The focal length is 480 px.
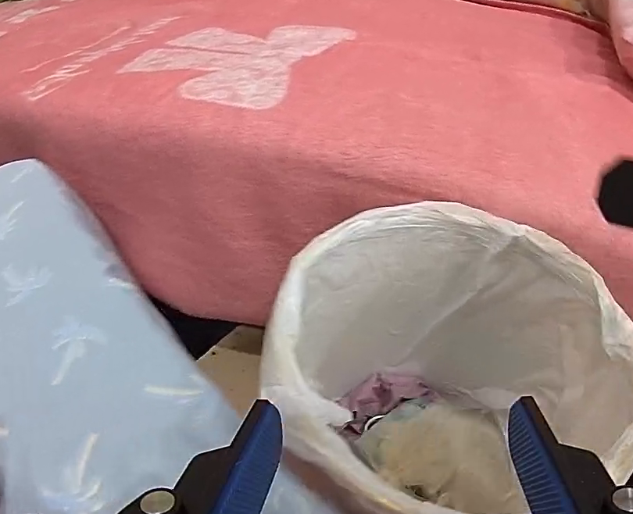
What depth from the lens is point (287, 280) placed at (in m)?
0.296

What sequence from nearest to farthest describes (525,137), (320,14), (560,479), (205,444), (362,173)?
(560,479) < (205,444) < (362,173) < (525,137) < (320,14)

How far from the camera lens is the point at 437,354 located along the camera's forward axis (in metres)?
0.443

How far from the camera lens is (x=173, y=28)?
60.9 cm

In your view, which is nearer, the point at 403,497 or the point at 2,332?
the point at 403,497

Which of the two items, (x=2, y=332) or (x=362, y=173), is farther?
(x=362, y=173)

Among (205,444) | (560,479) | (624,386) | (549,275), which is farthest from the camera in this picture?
(549,275)

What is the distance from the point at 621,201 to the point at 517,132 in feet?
1.162

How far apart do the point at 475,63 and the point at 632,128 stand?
0.683 feet

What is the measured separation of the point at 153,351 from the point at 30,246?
16.5 cm

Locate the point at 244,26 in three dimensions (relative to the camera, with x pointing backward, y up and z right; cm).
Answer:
(-60.7, 31.5, -10.9)

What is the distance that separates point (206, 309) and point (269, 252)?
0.119 meters

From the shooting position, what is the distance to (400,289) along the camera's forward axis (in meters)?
0.394

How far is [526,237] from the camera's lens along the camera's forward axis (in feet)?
1.124

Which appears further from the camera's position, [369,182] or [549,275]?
[369,182]

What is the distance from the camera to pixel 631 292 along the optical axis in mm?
339

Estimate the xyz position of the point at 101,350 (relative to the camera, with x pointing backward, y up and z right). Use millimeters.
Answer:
(-276, -55, -136)

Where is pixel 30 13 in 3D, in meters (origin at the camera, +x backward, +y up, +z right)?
(-0.748, 0.483, -0.593)

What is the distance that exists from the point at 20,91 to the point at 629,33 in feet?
2.424

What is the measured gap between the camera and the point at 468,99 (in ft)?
1.527

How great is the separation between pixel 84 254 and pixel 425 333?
0.993 feet

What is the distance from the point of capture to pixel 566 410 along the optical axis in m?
0.324

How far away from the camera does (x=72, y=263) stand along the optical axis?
33.1 centimetres
